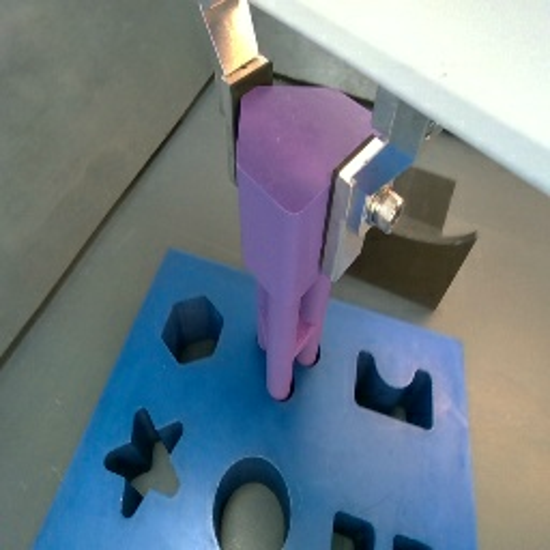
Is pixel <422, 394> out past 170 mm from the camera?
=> yep
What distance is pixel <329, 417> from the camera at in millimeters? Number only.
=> 208
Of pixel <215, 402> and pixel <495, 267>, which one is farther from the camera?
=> pixel <495, 267>
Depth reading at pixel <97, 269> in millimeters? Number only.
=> 319
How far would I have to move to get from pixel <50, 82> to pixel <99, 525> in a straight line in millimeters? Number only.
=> 304
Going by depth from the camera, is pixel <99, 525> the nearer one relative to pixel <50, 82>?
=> yep
